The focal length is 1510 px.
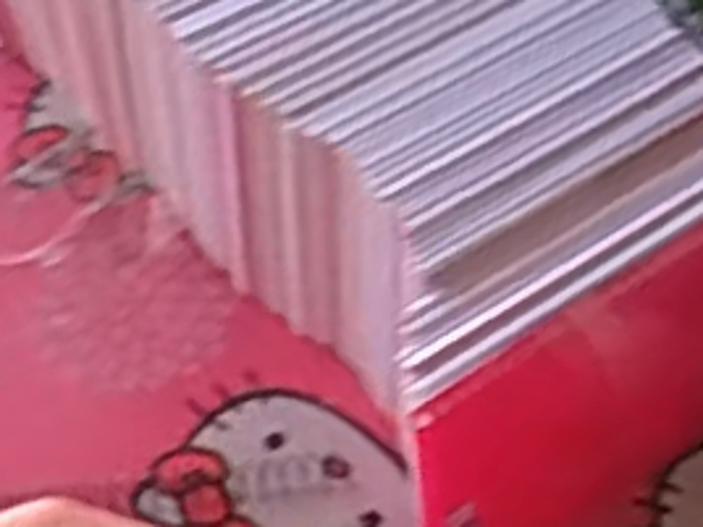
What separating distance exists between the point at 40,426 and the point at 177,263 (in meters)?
0.080

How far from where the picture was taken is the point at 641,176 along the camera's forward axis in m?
0.452

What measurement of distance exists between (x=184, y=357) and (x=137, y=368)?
1.6 cm

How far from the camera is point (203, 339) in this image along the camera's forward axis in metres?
0.483

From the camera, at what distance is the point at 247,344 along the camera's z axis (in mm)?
487

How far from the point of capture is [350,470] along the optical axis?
1.491ft

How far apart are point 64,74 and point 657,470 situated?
0.798 ft

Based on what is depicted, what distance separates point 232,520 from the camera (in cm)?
44.2

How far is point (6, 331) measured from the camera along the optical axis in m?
0.474

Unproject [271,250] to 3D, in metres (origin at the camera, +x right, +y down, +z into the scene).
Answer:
(-0.026, -0.004, 0.483)

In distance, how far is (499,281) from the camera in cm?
41.7

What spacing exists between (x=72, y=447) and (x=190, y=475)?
0.036 m

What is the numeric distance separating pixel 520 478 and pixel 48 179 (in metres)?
0.201

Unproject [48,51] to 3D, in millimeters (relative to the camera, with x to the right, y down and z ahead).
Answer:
(-110, -77, 540)

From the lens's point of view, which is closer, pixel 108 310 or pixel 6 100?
pixel 108 310

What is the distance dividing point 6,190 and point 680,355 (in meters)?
0.229

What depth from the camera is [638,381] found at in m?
0.453

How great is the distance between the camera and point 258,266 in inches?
19.34

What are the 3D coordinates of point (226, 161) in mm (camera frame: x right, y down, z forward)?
(-39, -32, 475)
